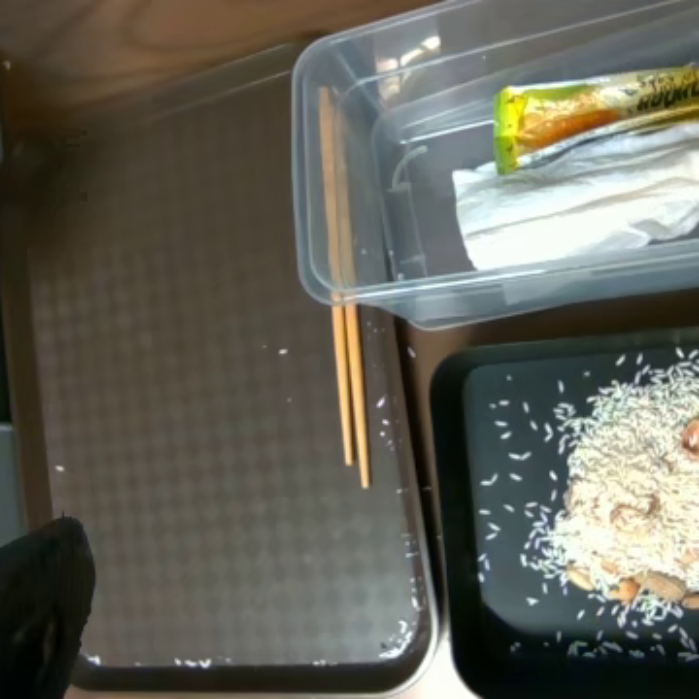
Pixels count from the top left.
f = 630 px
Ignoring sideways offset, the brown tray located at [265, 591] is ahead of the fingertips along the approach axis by 23.1 centimetres.
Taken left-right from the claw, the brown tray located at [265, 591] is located 8.5 centimetres left.
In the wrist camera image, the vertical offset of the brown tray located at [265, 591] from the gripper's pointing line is 24.0 centimetres down.
